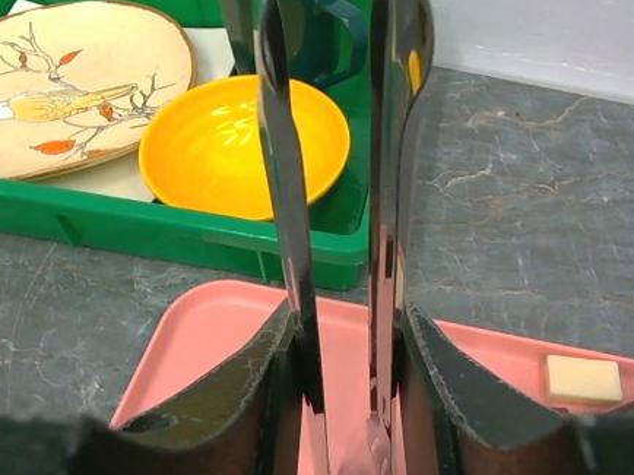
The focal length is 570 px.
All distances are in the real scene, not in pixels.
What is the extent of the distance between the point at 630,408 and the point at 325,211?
204 mm

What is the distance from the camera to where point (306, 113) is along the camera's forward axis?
0.37 m

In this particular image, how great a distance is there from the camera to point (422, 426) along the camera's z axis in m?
0.09

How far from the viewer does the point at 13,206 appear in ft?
1.07

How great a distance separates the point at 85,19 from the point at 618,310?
0.45 meters

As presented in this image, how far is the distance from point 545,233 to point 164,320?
0.787 feet

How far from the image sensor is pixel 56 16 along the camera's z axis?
47.3 cm

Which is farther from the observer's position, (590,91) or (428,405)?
(590,91)

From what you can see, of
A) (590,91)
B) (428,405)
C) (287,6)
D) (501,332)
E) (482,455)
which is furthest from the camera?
(590,91)

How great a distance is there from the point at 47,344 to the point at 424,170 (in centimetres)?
26.0

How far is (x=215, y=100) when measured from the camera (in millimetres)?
376

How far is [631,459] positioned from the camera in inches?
1.22

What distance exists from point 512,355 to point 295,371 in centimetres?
22.4

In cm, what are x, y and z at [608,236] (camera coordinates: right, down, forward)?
(18.9, -0.1, 35.5)

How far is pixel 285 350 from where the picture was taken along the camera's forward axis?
0.11m

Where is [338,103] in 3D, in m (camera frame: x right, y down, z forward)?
(0.017, -0.103, 0.437)

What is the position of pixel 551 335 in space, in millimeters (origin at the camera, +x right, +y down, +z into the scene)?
(134, 56, 316)

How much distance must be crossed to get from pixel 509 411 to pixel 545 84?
17.92 inches

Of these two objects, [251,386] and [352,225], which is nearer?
[251,386]

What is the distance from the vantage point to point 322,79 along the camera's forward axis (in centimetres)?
39.7

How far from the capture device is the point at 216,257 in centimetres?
33.8

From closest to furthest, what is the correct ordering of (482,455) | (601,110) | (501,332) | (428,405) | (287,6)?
(482,455) < (428,405) < (501,332) < (287,6) < (601,110)

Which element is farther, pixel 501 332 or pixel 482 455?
pixel 501 332
